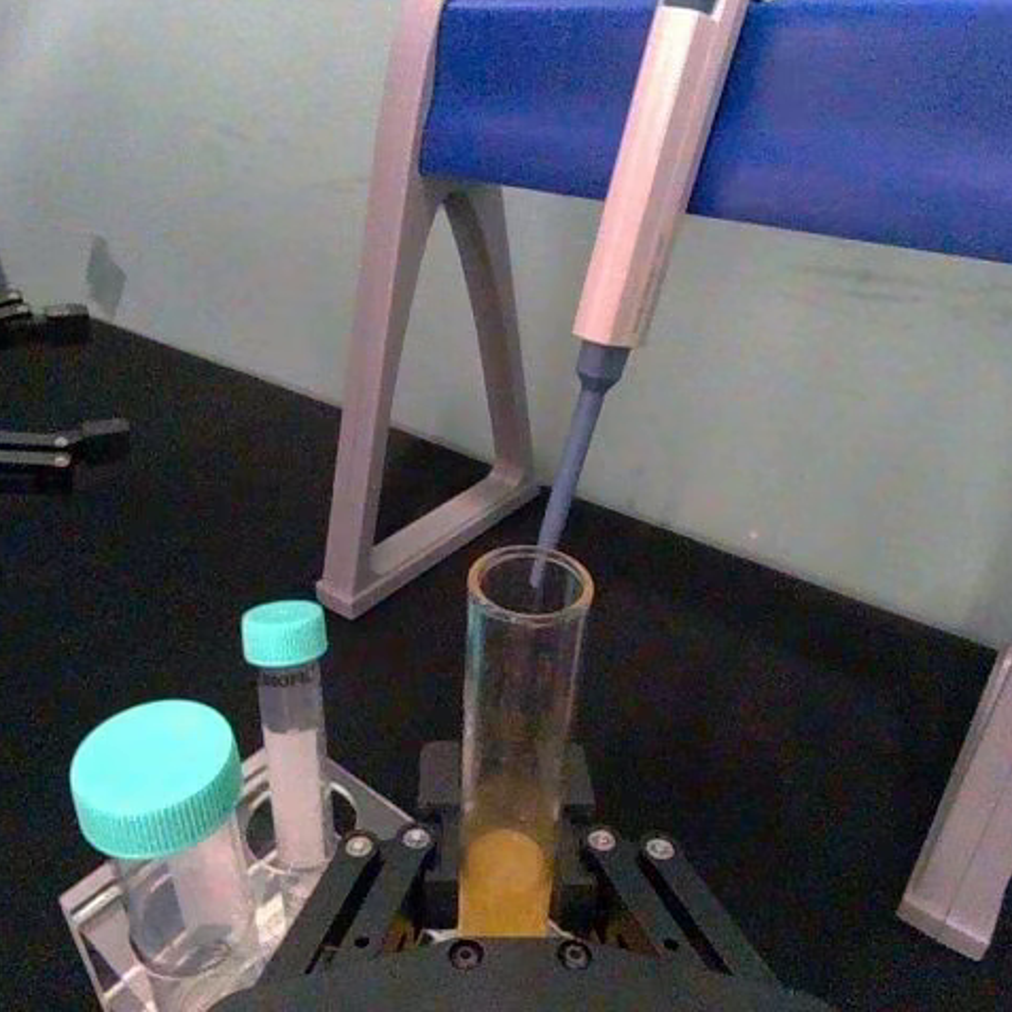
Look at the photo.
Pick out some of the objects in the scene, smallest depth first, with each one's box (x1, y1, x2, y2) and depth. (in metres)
1. small vial with teal cap: [70, 700, 263, 1012], 0.169 m
2. small vial with teal cap: [242, 600, 335, 872], 0.210 m

